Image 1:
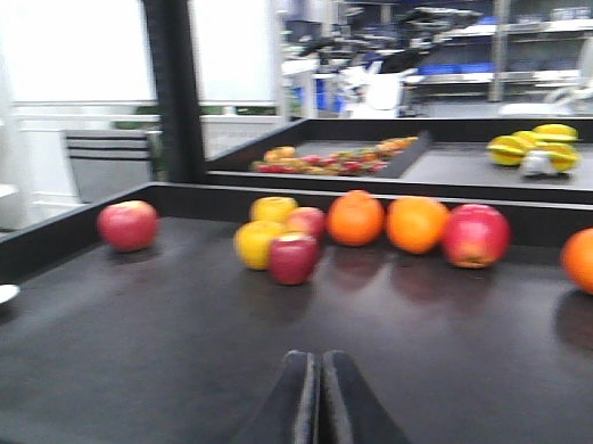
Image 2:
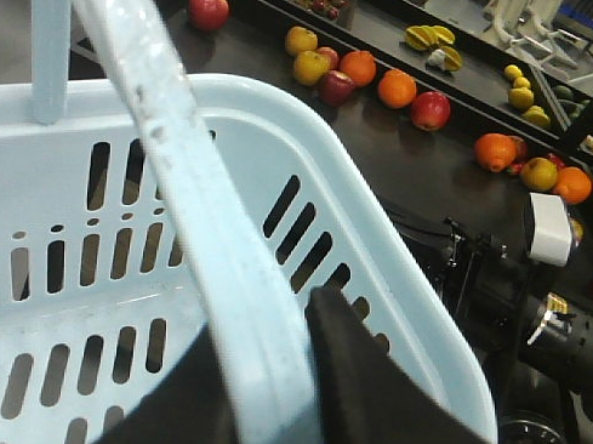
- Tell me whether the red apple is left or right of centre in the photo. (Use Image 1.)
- right
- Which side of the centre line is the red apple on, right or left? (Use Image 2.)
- right
